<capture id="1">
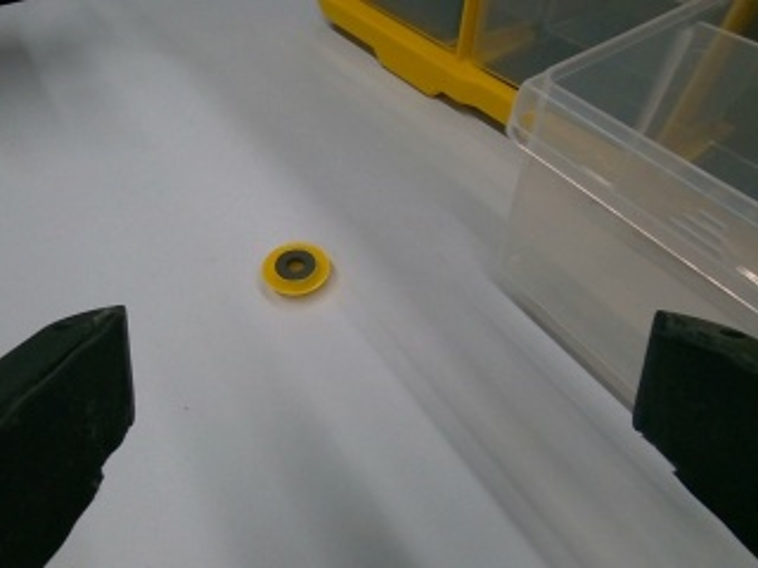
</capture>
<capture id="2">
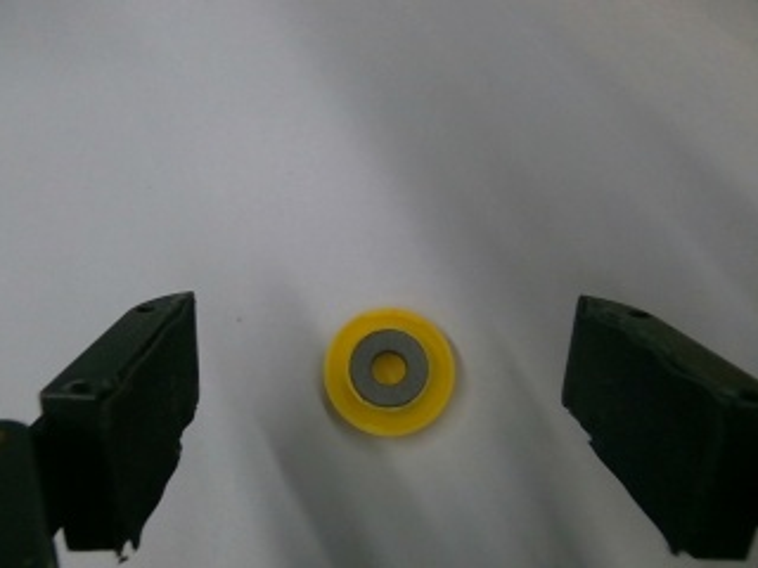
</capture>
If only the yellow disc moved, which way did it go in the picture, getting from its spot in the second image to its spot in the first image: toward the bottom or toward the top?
toward the top
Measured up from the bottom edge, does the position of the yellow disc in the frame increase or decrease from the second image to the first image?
increase
